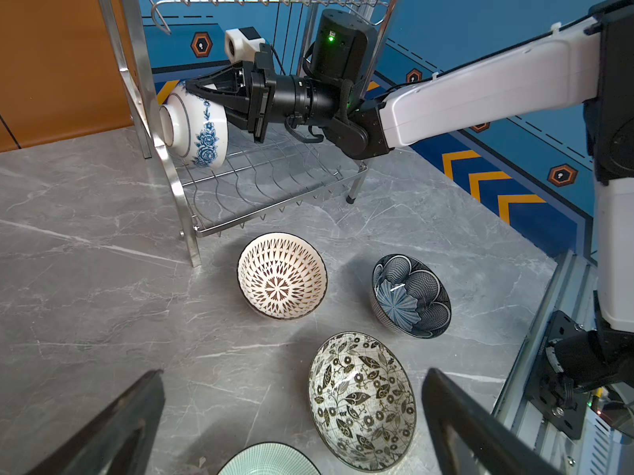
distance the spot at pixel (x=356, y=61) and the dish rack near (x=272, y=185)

24.2 centimetres.

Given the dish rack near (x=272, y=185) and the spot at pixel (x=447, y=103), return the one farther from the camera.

The dish rack near (x=272, y=185).

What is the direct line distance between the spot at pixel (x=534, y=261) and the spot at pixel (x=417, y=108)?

46.5 centimetres.

